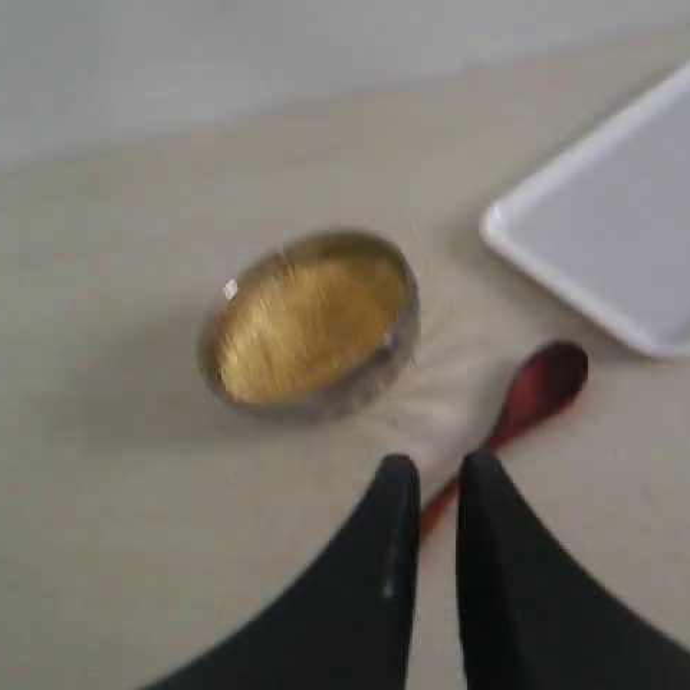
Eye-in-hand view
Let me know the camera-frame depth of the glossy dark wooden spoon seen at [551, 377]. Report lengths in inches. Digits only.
16
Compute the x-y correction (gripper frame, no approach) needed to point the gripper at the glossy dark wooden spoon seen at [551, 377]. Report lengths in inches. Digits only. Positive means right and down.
[3, 4]
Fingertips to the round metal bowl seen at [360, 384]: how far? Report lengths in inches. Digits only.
10
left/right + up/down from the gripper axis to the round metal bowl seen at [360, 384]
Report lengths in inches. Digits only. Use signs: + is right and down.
[-2, 4]
